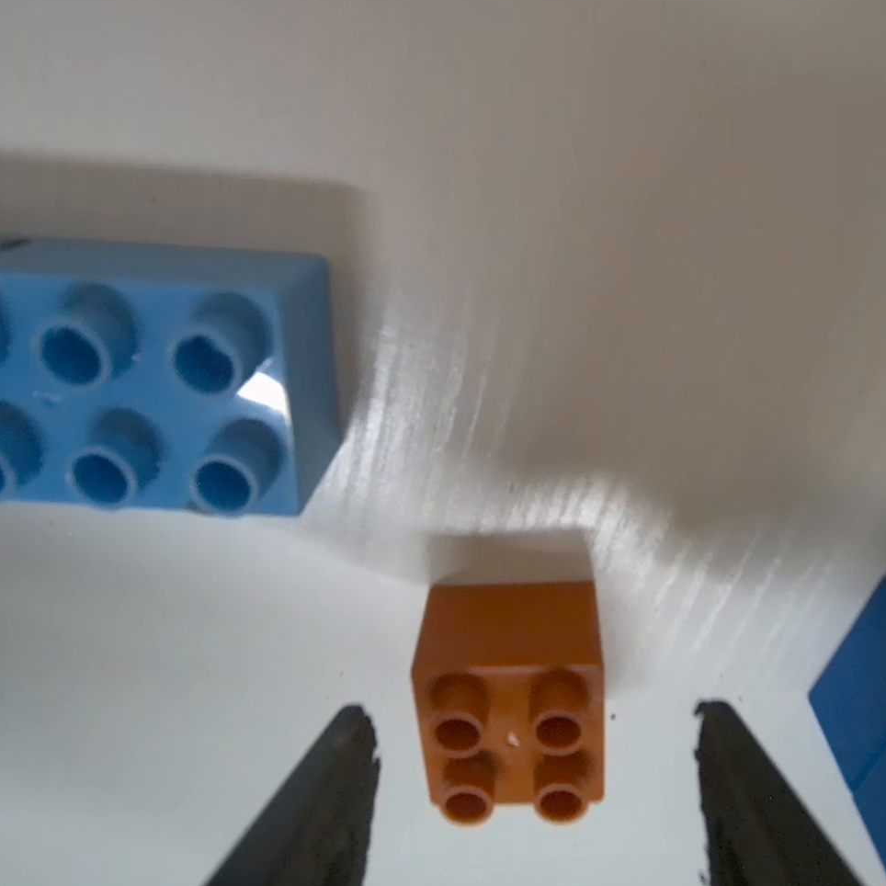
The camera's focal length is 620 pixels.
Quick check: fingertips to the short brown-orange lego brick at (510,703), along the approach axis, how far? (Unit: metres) 0.009 m
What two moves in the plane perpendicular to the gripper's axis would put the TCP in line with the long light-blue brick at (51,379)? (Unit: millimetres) left by 62 mm, then up by 54 mm
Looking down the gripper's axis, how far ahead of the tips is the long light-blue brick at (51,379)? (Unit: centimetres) 1.0 cm
